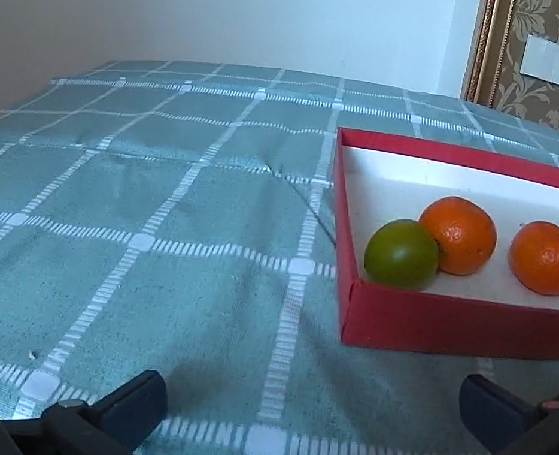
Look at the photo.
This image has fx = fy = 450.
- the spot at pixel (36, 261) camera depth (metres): 0.211
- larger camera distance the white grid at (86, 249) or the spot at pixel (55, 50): spot at pixel (55, 50)
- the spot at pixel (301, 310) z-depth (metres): 0.197
